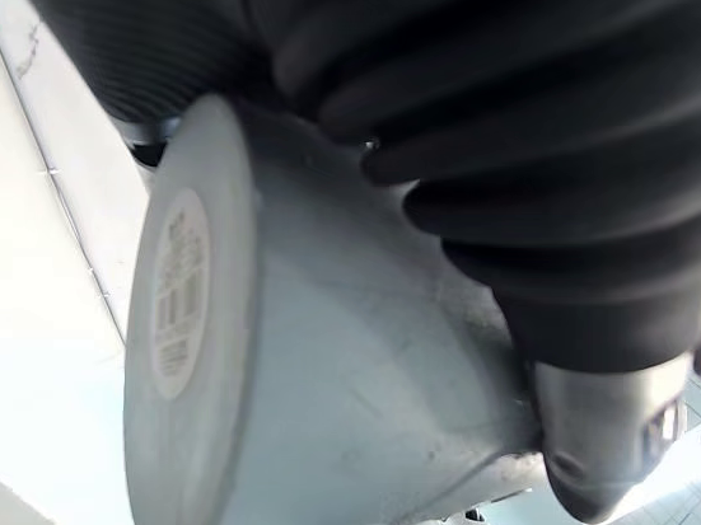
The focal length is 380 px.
From where the picture was taken, the spot at (x=199, y=233) is about 74 mm away.
From where the picture was taken, the spot at (x=654, y=136) is about 48 mm away.
From where the picture was taken, the spot at (x=280, y=153) is about 69 mm away.
